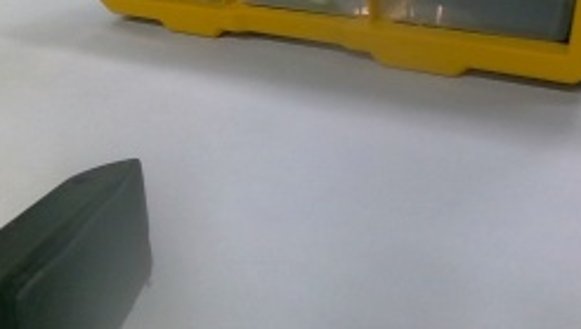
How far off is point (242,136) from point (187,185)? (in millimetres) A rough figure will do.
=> Approximately 44 mm.
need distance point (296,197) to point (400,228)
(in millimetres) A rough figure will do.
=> 51 mm
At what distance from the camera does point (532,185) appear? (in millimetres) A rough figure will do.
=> Depth: 216 mm.
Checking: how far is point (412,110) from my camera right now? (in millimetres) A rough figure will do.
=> Looks like 276 mm.
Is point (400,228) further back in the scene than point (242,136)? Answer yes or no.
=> no
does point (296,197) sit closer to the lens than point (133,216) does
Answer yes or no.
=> no
